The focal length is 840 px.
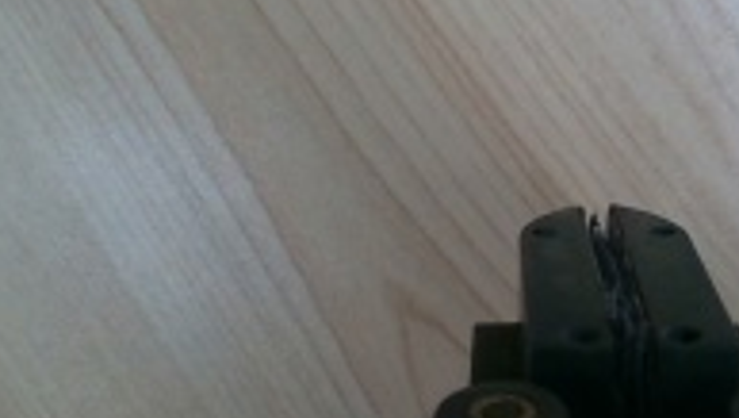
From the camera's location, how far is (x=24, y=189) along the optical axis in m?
0.161

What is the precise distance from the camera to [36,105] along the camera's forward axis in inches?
6.28

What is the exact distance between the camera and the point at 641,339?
0.081 meters

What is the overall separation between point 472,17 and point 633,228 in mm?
43

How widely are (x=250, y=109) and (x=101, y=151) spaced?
2.9 cm

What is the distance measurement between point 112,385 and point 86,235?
2.7 cm

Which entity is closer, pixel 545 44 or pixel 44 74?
pixel 545 44

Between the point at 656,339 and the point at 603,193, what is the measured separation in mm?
54

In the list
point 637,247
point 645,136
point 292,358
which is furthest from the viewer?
point 292,358

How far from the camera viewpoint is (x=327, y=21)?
14.2 centimetres

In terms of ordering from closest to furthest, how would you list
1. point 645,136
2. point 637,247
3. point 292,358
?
1. point 637,247
2. point 645,136
3. point 292,358

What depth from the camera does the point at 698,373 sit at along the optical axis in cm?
7.5

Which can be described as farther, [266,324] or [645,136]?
[266,324]

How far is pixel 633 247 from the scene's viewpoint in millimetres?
94

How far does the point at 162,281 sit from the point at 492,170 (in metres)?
0.061

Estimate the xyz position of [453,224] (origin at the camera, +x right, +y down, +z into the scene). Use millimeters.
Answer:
(14, 3, 136)

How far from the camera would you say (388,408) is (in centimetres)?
14.0

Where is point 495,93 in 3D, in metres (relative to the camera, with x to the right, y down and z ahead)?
(0.021, -0.018, 0.133)

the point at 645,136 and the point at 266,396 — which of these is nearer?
the point at 645,136

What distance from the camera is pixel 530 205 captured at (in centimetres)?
13.2

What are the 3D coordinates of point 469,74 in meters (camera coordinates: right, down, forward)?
(0.016, -0.022, 0.134)

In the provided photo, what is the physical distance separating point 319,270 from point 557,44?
5.4 centimetres

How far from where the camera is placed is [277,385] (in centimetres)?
14.7
